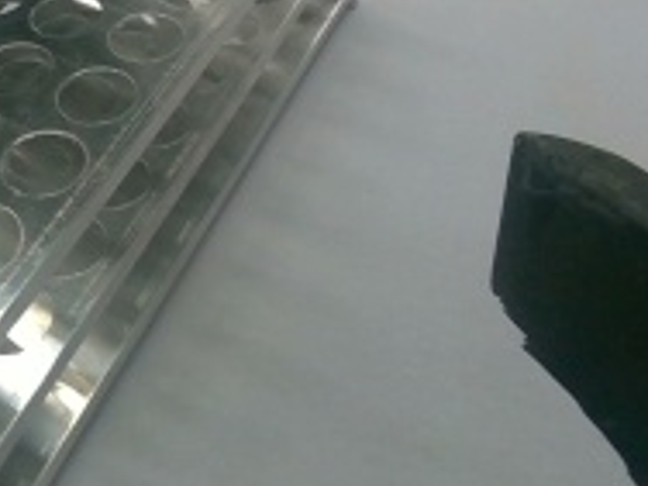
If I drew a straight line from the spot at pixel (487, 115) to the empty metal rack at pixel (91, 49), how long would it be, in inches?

6.0

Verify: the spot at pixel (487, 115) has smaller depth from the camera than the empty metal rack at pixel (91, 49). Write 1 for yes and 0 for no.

0

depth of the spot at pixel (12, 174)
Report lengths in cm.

15.1

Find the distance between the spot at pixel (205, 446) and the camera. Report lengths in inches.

7.7

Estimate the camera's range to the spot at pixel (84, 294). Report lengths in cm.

17.1

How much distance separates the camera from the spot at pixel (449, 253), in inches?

9.4

